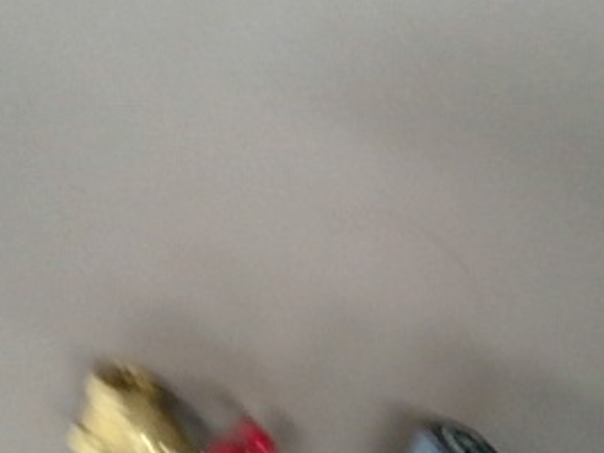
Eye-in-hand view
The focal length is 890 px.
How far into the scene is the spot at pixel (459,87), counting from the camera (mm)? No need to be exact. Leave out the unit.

298

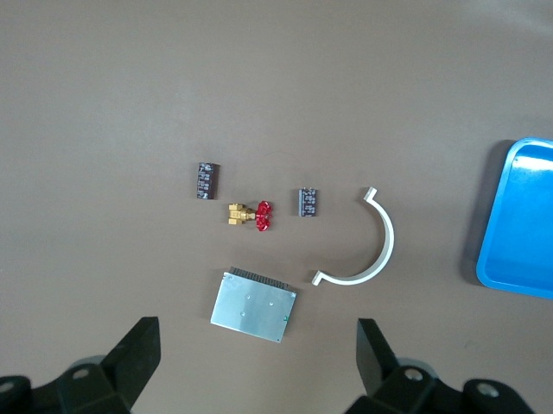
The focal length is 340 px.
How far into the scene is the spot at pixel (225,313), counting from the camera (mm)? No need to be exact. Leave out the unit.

583

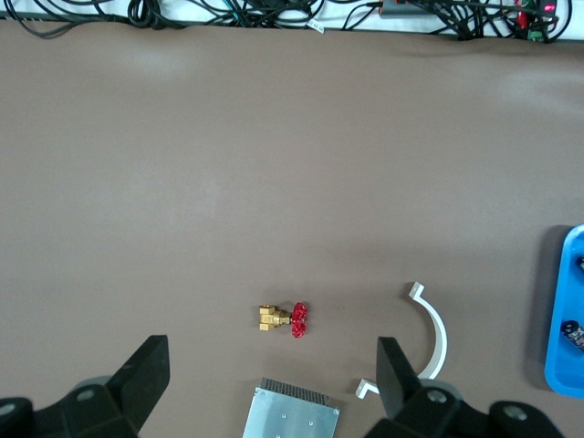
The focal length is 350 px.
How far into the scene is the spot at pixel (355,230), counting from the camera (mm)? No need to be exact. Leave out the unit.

563

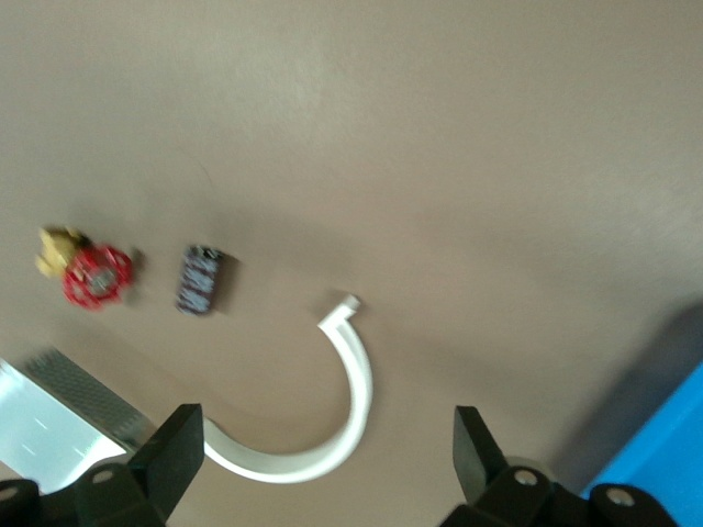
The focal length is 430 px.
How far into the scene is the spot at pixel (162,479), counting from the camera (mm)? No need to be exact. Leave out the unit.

120

